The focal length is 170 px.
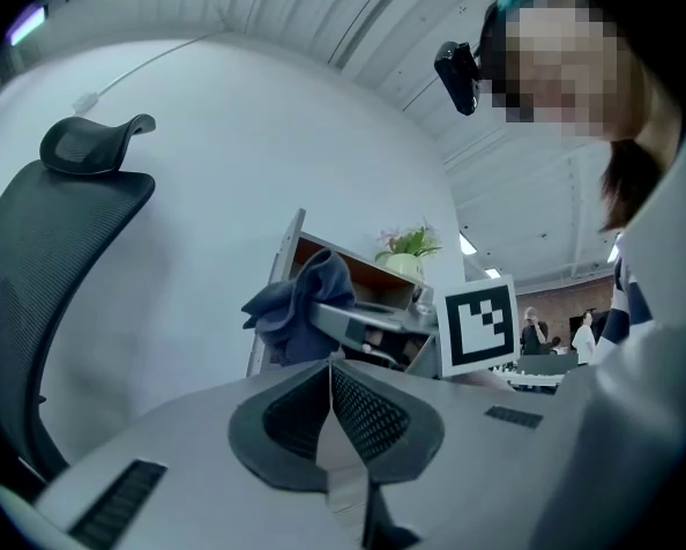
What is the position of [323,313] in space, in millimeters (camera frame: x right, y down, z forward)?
(-19, 38, 168)

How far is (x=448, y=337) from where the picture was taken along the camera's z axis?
0.108 m

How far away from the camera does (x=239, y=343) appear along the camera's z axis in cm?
31.9

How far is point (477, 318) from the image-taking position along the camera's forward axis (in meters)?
0.105

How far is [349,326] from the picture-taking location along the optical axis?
6.04 inches

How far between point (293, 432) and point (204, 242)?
41.1cm

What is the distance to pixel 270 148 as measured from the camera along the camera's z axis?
0.455m

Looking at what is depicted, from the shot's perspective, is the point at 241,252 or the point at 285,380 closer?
the point at 285,380

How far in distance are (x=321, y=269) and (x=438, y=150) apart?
6.596ft

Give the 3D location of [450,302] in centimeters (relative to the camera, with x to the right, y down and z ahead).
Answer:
(7.6, 1.9, 11.2)

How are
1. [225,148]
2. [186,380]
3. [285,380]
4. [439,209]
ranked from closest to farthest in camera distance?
[285,380] → [186,380] → [225,148] → [439,209]

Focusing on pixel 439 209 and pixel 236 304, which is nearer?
pixel 236 304

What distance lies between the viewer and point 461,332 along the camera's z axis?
106 mm

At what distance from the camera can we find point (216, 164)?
1.175 ft

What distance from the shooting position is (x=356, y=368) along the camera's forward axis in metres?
0.093

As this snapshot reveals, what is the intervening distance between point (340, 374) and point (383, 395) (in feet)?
0.116

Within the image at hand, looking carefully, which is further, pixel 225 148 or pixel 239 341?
pixel 225 148

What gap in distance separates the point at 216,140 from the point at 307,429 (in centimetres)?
67.2

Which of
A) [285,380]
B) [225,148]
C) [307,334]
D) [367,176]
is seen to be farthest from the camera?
[367,176]

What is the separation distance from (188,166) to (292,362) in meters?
0.539

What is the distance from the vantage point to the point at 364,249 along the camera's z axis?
1.810 ft

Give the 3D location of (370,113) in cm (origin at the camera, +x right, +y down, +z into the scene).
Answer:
(18.6, -102.4, 86.6)

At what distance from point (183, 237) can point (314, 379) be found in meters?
0.421
